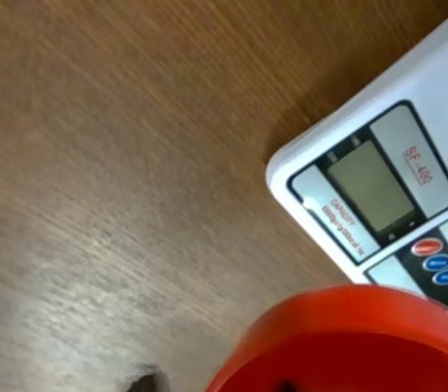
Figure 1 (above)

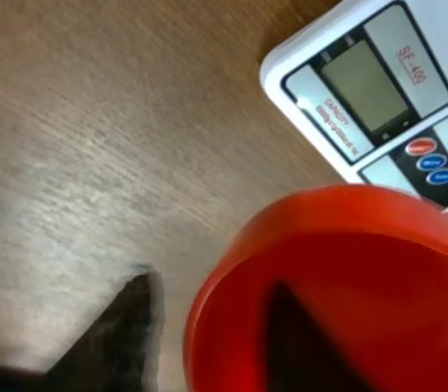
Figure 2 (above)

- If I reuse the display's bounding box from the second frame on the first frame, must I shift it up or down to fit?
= down
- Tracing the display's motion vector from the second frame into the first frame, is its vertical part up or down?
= down
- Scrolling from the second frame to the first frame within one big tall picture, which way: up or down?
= up
